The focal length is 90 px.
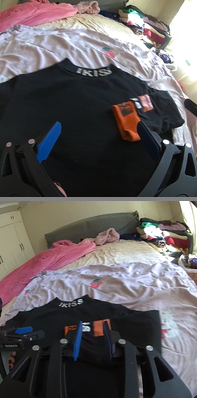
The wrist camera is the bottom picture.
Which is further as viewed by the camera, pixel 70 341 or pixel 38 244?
pixel 38 244

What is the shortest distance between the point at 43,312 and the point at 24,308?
19.1 centimetres

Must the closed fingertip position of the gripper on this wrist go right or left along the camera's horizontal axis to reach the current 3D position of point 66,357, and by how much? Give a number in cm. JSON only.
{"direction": "left", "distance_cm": 1.8}

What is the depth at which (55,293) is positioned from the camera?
1.357 ft

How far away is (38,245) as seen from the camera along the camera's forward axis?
6.338 feet

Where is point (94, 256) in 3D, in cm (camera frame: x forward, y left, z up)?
(81.5, 2.9, 40.6)

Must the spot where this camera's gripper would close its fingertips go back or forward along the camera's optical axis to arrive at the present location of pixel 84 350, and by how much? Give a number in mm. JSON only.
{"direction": "forward", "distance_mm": 64}

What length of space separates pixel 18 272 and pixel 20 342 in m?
1.244

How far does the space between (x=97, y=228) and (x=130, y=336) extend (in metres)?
1.954

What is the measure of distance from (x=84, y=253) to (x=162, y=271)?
2.651 ft

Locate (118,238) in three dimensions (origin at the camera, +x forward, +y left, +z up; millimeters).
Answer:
(1317, -358, 1034)

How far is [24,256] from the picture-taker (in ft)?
5.811

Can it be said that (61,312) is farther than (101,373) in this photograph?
Yes

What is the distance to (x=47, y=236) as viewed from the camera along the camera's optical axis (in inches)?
63.99

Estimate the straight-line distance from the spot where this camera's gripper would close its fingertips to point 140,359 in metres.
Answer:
0.081

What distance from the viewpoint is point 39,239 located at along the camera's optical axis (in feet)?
5.961

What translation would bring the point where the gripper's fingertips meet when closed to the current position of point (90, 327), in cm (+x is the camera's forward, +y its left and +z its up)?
(11.1, 1.4, -3.5)

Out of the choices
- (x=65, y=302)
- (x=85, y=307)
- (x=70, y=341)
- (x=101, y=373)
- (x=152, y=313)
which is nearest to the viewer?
(x=70, y=341)

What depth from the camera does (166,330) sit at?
183 millimetres

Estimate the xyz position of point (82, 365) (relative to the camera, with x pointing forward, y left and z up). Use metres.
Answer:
(0.166, 0.033, -0.147)

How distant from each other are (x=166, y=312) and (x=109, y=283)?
239mm

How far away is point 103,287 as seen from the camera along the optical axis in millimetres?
368

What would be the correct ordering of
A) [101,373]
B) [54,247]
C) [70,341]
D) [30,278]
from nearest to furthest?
1. [70,341]
2. [101,373]
3. [30,278]
4. [54,247]

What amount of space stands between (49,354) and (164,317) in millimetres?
276

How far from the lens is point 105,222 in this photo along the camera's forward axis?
1357 millimetres

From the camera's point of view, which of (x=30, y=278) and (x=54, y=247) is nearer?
(x=30, y=278)

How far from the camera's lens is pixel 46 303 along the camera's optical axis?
14.84 inches
